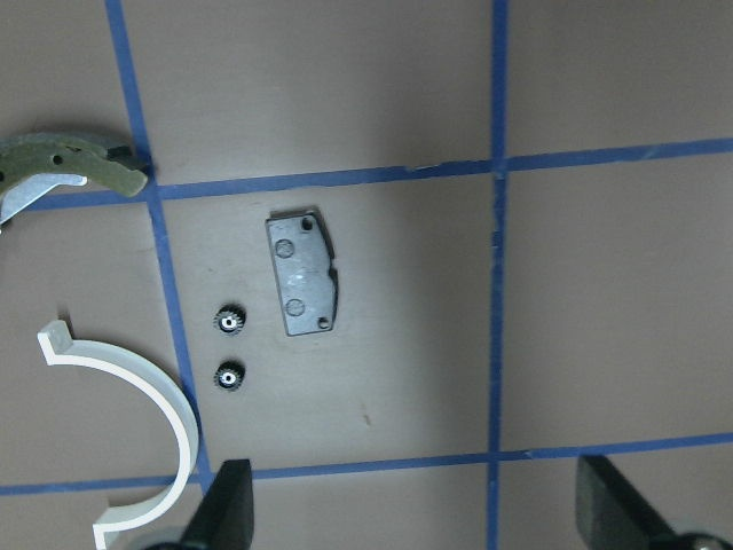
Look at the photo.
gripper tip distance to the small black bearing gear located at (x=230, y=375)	30 cm
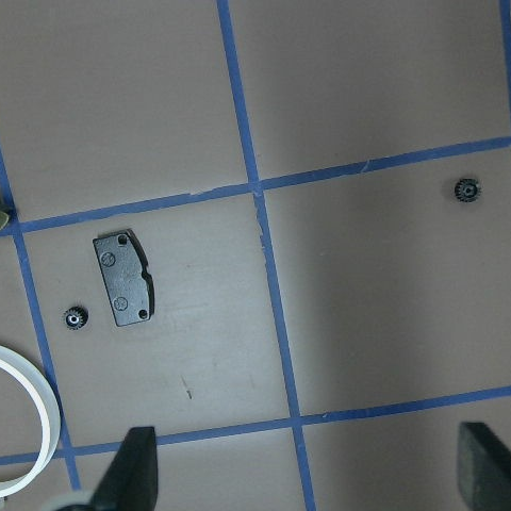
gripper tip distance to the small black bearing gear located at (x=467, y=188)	36 cm
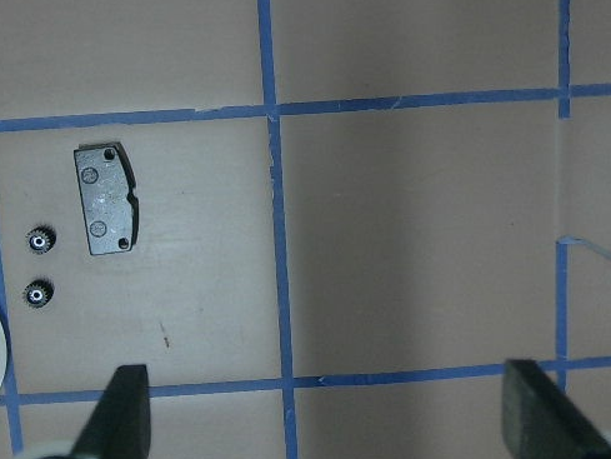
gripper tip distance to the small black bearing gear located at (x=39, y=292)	39 cm
